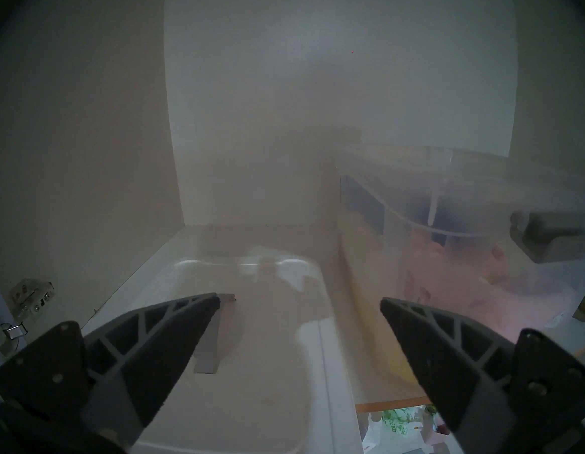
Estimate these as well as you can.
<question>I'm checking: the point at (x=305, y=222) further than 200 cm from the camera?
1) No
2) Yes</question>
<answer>1</answer>
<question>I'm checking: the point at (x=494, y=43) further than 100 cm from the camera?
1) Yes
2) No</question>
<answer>2</answer>
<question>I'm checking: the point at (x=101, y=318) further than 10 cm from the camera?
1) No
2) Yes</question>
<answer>2</answer>
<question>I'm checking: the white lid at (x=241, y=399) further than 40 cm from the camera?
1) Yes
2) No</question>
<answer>2</answer>
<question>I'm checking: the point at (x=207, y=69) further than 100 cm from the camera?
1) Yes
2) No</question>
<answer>2</answer>
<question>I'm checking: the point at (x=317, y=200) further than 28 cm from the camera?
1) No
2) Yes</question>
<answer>2</answer>
